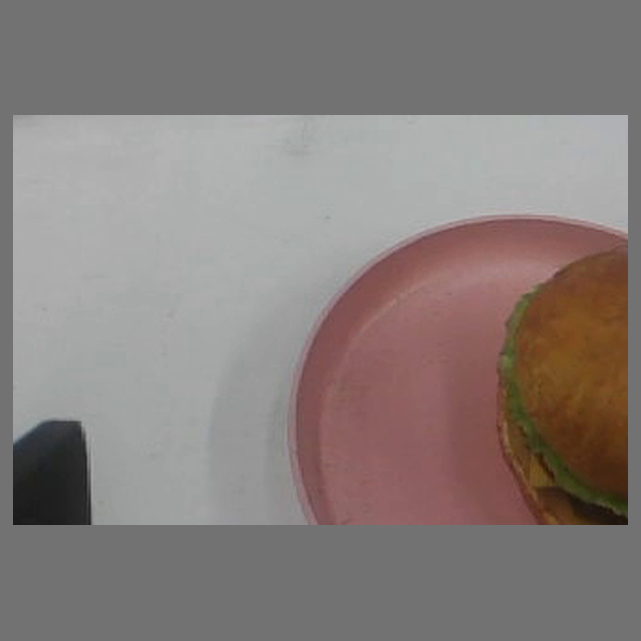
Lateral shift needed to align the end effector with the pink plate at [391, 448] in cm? 1.6 centimeters right
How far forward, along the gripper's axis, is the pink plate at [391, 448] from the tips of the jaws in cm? about 22.5 centimeters
